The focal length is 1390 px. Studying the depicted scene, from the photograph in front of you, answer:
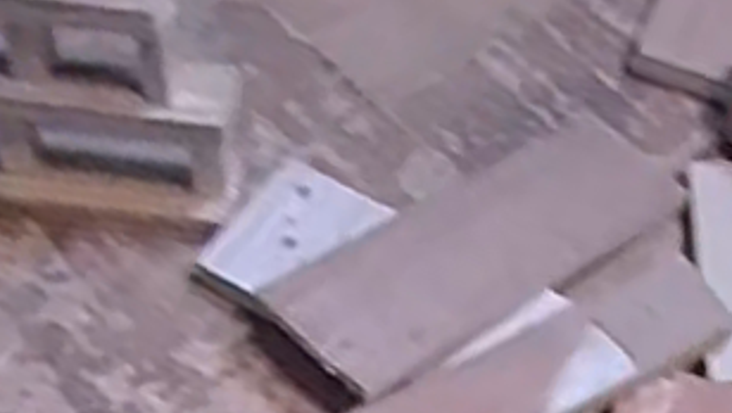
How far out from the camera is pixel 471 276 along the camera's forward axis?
2.029 ft

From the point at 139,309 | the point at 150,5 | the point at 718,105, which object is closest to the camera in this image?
the point at 150,5

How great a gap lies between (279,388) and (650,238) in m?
0.19

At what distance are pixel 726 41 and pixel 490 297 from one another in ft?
0.69

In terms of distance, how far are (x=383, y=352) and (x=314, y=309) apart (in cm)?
3.5

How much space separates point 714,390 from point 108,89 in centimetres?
29.5

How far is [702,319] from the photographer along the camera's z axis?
60.7cm

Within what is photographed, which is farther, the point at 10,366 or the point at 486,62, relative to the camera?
the point at 486,62

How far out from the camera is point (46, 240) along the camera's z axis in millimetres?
660

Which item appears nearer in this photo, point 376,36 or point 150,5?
point 150,5

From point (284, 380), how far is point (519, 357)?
0.349ft

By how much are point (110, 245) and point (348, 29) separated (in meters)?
0.18

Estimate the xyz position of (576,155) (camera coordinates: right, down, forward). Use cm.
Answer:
(10.4, -2.5, 68.3)

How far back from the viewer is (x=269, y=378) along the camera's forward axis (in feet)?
2.02

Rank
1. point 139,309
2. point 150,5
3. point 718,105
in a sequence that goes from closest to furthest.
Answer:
point 150,5 < point 139,309 < point 718,105

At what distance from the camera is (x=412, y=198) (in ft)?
2.19

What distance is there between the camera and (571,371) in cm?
58.0

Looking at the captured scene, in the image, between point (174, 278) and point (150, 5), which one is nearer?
point (150, 5)

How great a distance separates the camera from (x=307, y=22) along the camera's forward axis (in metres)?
0.75

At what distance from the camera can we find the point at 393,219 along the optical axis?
0.64m

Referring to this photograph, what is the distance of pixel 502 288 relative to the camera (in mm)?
620

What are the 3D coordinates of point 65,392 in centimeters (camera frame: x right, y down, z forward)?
(-13.0, 8.1, 61.1)

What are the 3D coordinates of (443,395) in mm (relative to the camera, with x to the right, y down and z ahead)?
(32, 78, 572)
